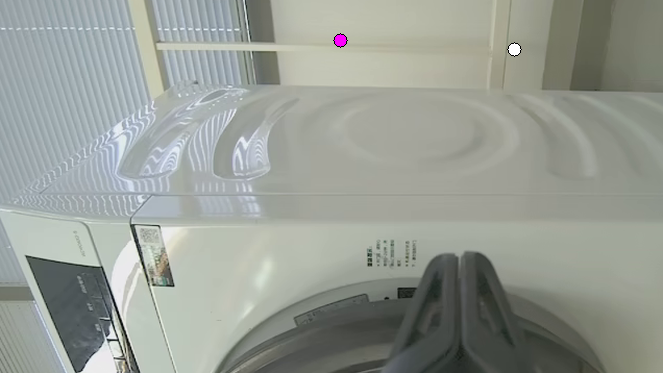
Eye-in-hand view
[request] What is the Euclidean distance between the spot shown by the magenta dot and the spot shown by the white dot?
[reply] About 392 mm.
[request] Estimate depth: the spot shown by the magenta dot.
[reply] About 1127 mm.
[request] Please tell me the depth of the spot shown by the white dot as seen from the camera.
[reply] About 1111 mm.
